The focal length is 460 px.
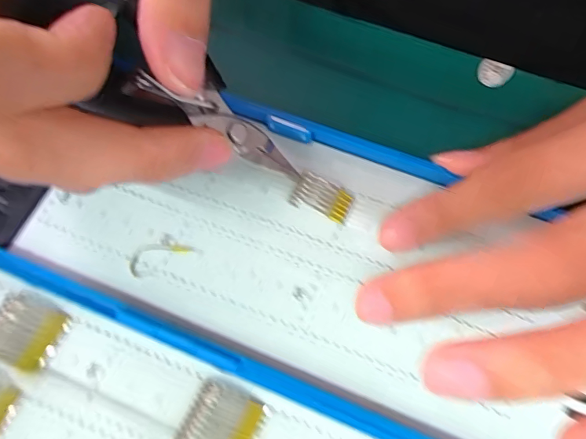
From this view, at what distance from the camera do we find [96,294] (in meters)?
0.15

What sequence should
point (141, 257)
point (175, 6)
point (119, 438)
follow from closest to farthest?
1. point (175, 6)
2. point (119, 438)
3. point (141, 257)

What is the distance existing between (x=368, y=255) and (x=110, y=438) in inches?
3.83

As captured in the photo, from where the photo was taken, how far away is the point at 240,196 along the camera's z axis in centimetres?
16.9

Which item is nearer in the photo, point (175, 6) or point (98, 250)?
point (175, 6)

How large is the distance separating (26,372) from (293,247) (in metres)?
0.09

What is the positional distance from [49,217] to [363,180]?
0.12 meters

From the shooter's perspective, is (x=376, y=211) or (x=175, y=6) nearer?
(x=175, y=6)

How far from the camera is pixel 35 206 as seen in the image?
17.4 centimetres

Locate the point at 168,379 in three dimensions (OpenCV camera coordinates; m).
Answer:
(-0.039, 0.050, 0.147)

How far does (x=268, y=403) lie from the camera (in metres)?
0.14

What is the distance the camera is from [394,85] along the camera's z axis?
0.19 meters

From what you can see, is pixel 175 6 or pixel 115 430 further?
pixel 115 430

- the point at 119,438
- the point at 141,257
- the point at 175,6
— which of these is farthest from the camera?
the point at 141,257

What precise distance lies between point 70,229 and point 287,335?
8.7 cm

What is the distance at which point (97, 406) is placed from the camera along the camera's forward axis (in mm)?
146

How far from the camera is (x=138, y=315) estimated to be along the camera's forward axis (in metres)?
0.15

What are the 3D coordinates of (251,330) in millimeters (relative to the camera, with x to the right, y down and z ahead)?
(-13, 36, 150)

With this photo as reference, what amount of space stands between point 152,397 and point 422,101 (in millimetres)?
146

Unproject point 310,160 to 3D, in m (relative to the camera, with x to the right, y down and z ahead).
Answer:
(0.007, -0.022, 0.171)

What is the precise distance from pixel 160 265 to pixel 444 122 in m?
0.12

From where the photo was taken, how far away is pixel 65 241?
16.9 centimetres

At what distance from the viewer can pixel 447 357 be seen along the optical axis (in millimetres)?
94
